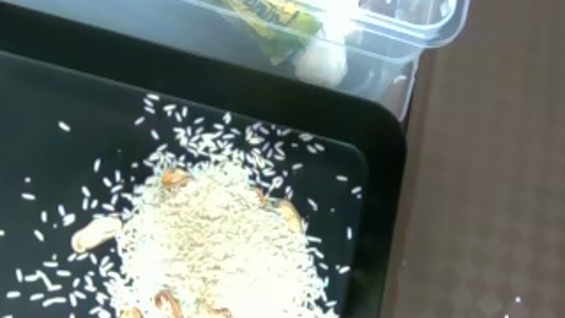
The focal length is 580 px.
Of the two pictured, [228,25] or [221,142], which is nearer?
[228,25]

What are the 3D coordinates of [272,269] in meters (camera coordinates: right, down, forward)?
(-0.006, 0.062, 0.318)

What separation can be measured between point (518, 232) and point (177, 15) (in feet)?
0.780

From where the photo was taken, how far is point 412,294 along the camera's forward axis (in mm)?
328

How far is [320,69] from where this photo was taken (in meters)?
0.329

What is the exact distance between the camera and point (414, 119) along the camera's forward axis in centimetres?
36.9

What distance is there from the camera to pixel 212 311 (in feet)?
1.001

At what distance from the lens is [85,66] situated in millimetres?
341

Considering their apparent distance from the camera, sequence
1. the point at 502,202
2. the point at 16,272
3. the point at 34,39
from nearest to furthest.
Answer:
the point at 16,272 < the point at 34,39 < the point at 502,202

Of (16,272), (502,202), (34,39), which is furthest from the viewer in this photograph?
(502,202)

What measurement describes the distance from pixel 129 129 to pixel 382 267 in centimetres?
16.4

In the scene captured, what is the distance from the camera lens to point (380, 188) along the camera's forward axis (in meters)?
0.342

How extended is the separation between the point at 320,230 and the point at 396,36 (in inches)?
4.71

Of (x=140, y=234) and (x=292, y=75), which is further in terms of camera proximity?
(x=292, y=75)

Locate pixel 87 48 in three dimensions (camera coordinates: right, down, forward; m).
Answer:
(-0.111, -0.062, 0.328)

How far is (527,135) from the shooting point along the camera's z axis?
1.239 feet

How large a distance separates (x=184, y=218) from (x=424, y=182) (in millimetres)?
148

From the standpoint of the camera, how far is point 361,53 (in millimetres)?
299

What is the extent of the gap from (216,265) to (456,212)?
150 mm

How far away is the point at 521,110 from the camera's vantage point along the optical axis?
0.384 m

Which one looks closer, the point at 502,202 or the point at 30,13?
the point at 30,13

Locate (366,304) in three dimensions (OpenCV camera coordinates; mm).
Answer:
(46, 81, 314)

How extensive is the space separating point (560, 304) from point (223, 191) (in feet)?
0.696
